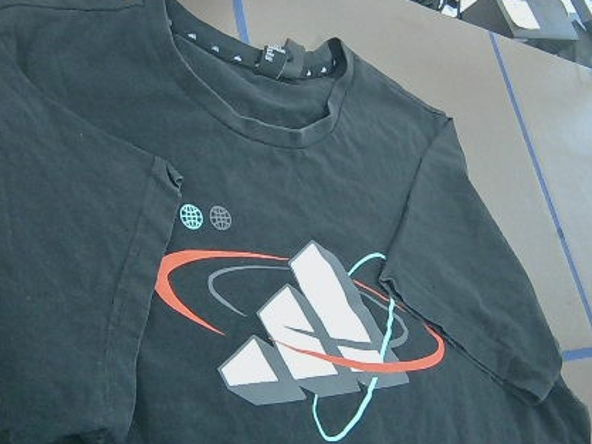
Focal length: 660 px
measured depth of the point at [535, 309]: 60.1 cm
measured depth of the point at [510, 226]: 69.0 cm
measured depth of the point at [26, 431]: 30.1 cm
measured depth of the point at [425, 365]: 52.2 cm
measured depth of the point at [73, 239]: 37.5 cm
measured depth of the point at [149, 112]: 44.8 cm
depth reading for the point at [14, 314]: 32.6 cm
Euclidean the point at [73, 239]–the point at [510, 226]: 46.8 cm
